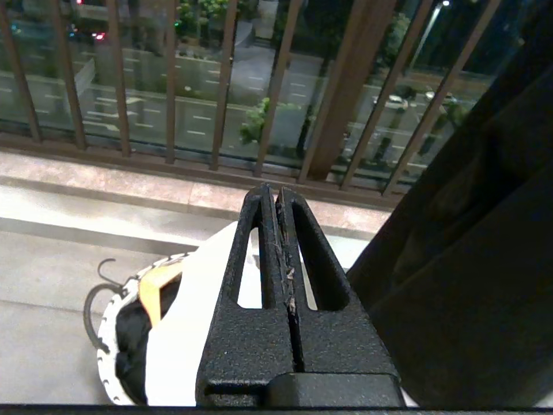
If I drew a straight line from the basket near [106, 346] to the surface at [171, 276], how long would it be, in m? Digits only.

0.179

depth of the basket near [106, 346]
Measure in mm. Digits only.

675

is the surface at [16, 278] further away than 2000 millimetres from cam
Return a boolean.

false

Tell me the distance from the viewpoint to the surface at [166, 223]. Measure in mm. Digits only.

1097

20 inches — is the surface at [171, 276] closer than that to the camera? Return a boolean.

false

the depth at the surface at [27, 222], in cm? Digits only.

109.7

